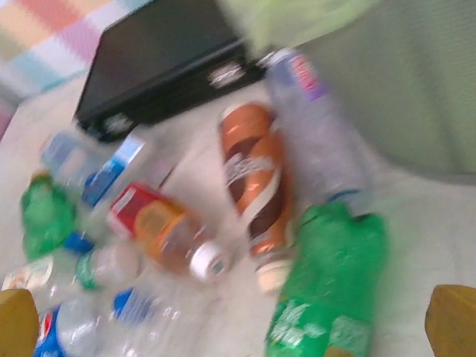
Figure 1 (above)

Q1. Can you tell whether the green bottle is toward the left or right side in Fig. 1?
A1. left

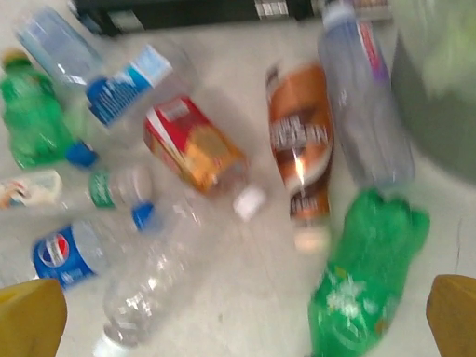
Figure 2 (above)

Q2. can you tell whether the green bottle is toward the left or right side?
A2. right

